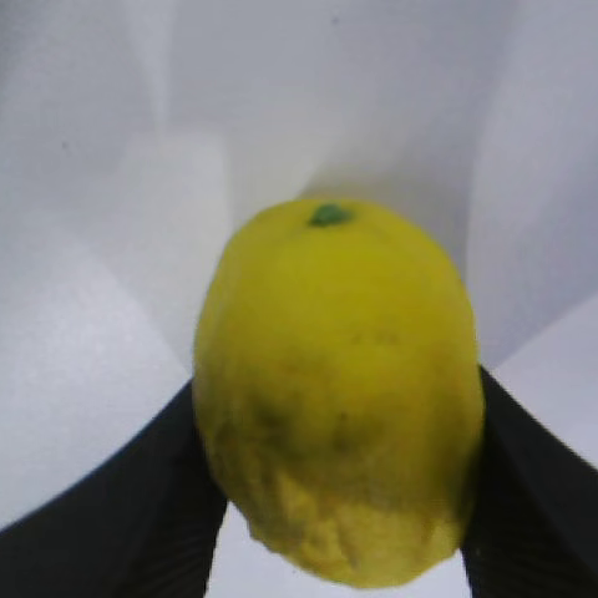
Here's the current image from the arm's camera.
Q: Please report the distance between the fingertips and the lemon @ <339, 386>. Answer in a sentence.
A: The distance from the fingertips to the lemon @ <339, 386> is 0.042 m.
